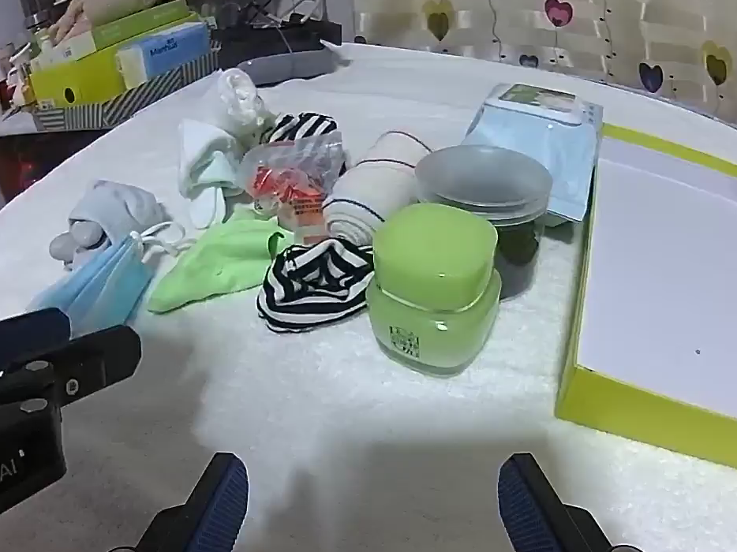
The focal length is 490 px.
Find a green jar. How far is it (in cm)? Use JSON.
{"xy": [435, 285], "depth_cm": 18.0}
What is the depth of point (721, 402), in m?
0.189
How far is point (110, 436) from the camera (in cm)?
20.0
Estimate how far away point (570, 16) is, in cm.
61.0
